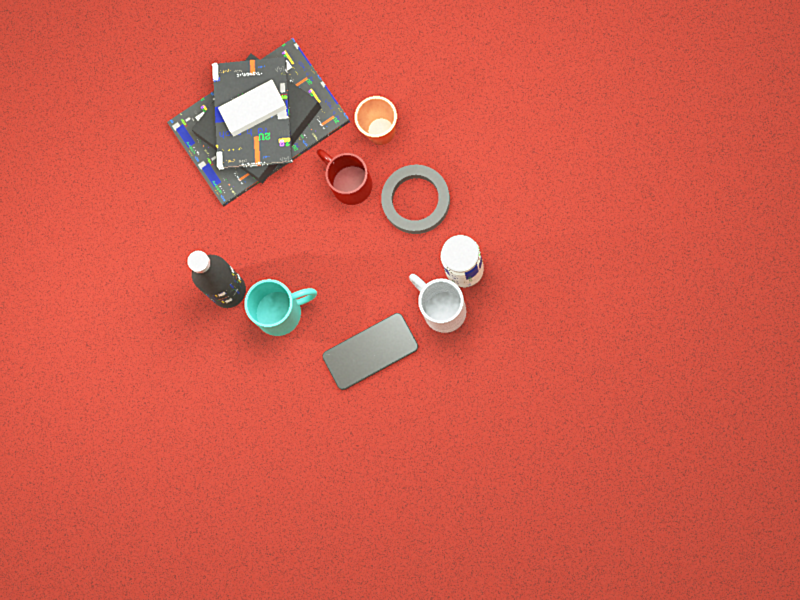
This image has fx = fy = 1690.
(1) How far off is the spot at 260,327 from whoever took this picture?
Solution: roughly 8.8 feet
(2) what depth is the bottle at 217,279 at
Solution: roughly 8.5 feet
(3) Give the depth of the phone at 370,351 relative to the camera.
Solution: roughly 8.8 feet
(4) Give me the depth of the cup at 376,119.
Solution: roughly 9.1 feet
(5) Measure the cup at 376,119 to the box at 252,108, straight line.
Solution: roughly 0.7 feet
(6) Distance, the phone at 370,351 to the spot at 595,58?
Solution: roughly 2.0 feet
